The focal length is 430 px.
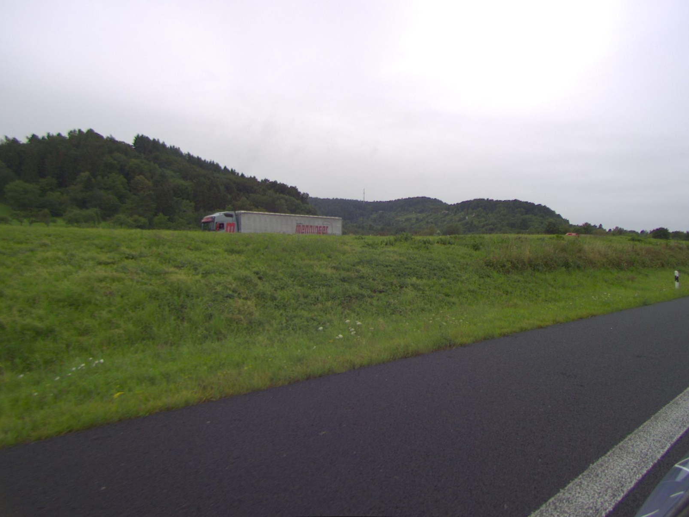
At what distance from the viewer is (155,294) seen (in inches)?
342

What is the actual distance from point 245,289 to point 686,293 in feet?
59.8

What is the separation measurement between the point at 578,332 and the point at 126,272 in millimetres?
9492

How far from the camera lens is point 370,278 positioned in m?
12.5

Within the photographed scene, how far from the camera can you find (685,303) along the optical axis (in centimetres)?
1376

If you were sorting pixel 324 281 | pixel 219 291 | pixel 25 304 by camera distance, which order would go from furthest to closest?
pixel 324 281 → pixel 219 291 → pixel 25 304

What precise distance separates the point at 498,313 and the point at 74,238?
39.7 ft

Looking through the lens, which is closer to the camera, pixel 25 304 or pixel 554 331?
pixel 25 304

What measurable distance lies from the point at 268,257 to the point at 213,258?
68.2 inches

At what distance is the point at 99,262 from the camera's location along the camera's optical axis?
10.4 meters

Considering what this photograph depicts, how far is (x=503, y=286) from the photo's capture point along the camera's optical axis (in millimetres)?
15334

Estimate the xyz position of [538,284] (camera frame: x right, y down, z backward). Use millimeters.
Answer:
(7692, 987, -16903)

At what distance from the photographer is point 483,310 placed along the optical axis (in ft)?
35.5

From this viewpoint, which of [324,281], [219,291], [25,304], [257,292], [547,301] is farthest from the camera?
[547,301]

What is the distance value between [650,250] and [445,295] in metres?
29.1

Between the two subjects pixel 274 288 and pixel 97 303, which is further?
pixel 274 288

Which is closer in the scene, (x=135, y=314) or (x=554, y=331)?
(x=135, y=314)

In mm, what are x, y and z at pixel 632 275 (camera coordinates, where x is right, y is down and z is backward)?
(15823, 862, -23477)

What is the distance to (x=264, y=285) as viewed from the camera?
404 inches

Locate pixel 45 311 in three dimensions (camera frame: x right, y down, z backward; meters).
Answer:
(-4.94, 0.83, -7.07)

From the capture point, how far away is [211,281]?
9976 millimetres

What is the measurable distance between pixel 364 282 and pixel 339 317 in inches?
113

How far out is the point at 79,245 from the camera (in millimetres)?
11578
